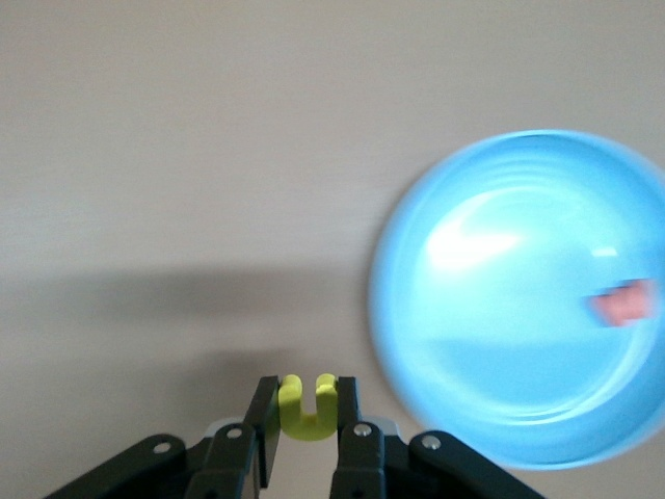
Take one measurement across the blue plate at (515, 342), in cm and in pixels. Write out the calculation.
Physical span ≈ 19.4 cm
Edge pixels: (517, 133), (517, 466)
Span in the image = 466 − 133 = 333 px
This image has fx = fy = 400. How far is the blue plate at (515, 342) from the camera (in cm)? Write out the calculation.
Distance = focal length × physical span ÷ span in the image = 400 × 19.4 ÷ 333 = 23.3 cm
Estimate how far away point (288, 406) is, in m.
0.144
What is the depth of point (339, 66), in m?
0.254
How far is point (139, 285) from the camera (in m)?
0.245
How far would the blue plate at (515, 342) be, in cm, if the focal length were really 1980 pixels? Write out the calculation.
Distance = focal length × physical span ÷ span in the image = 1980 × 19.4 ÷ 333 = 115.4 cm
